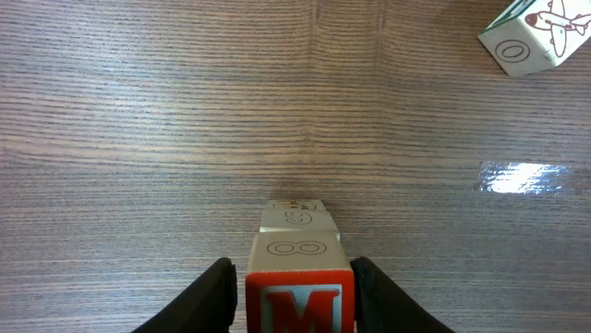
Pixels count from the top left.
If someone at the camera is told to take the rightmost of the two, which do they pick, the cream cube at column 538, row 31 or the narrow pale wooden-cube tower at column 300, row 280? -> the cream cube
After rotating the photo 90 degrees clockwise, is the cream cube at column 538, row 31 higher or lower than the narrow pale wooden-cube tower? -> lower
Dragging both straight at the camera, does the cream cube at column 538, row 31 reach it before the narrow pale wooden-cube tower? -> no
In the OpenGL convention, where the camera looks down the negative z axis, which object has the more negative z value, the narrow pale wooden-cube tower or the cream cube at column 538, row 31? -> the cream cube
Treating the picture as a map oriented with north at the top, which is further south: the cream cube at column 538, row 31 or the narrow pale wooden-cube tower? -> the narrow pale wooden-cube tower
